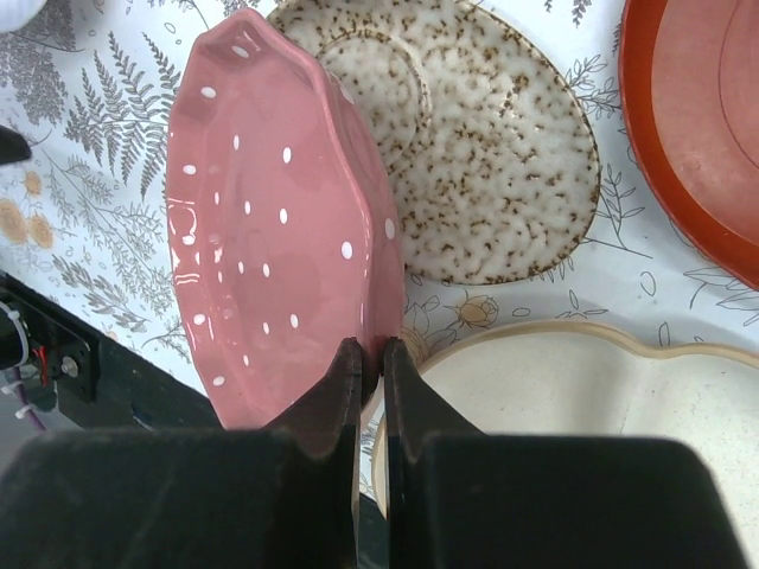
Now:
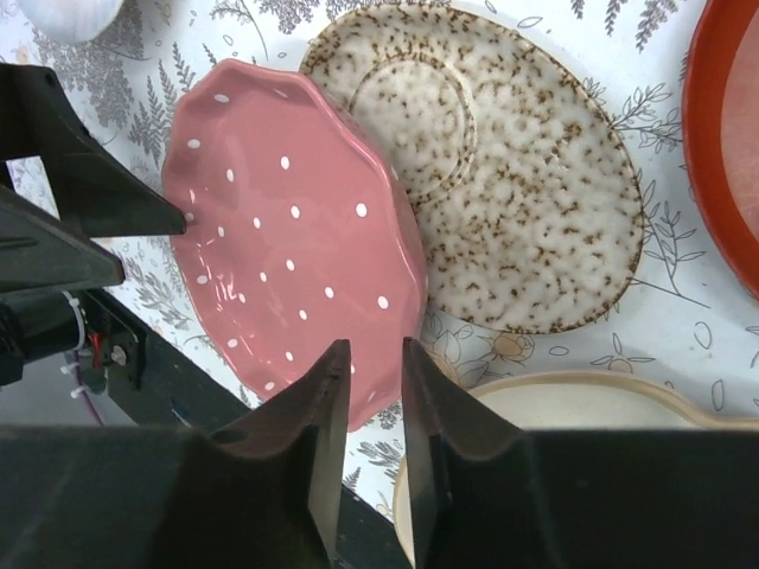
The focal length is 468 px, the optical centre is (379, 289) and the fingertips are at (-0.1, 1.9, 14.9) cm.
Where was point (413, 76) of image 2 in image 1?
[361, 53]
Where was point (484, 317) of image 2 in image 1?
[463, 274]
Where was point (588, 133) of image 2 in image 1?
[536, 81]
